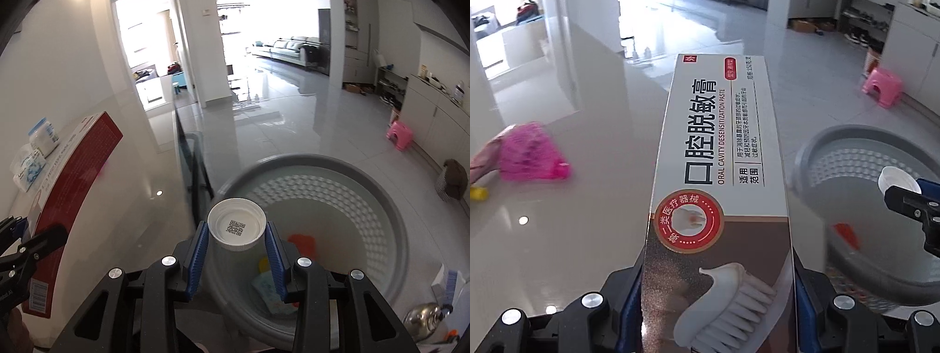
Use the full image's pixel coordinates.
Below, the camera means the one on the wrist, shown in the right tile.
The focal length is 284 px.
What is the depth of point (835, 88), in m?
2.058
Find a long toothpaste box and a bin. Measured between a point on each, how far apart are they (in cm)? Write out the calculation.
Long toothpaste box: pixel (718, 198), depth ≈ 10.3 cm
Bin: pixel (811, 148), depth ≈ 33.8 cm
Offset across the image ≈ 12.2 cm
Depth offset = 33.8 - 10.3 = 23.5 cm
Distance = √(offset across the image² + depth offset²) = √(12.2² + 23.5²) = 26.5 cm
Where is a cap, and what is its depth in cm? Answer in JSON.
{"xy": [897, 180], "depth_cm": 19.6}
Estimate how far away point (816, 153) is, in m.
0.358
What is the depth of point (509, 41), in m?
0.595
